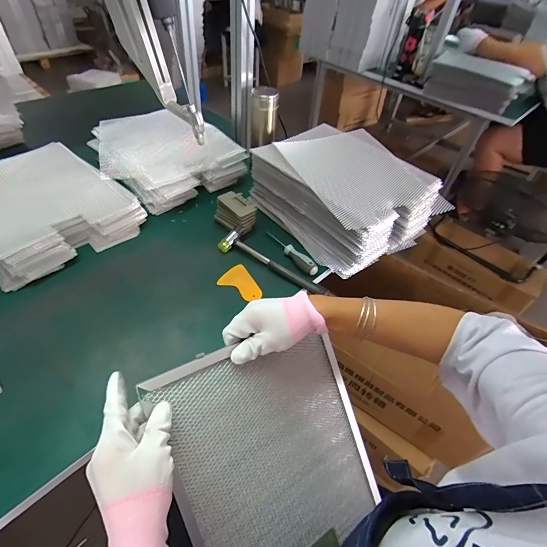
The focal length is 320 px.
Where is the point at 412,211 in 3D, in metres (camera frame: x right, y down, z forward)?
(0.294, -0.132, 0.676)

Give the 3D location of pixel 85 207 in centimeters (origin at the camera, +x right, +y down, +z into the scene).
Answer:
(-37.3, -13.2, 63.4)

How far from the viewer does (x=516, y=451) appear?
0.26 metres

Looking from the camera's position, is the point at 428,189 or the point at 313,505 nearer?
the point at 313,505

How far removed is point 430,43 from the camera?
142.8cm

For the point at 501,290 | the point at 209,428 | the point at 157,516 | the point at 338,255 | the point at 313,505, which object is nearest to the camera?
the point at 157,516

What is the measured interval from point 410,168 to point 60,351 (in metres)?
0.74

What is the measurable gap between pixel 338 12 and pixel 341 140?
117.5 centimetres

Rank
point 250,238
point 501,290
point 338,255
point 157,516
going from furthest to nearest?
point 501,290
point 250,238
point 338,255
point 157,516

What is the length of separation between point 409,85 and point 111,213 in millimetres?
1455

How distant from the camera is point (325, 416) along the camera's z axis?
0.46 meters

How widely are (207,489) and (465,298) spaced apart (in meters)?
0.65

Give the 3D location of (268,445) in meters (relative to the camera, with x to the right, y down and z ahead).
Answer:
(-0.007, 0.219, 0.406)

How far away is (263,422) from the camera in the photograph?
40.6 cm

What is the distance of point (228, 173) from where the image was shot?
790 millimetres

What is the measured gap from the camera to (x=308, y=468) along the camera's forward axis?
1.428ft

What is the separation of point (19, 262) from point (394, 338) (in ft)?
1.99

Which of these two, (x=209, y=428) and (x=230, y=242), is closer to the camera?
(x=209, y=428)

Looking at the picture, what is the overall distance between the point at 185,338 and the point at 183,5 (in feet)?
2.80

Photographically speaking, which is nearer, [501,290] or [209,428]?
[209,428]

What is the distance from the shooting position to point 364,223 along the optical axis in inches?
22.38

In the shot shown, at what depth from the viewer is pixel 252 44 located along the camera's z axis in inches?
29.60

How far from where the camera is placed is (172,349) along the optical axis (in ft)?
1.70
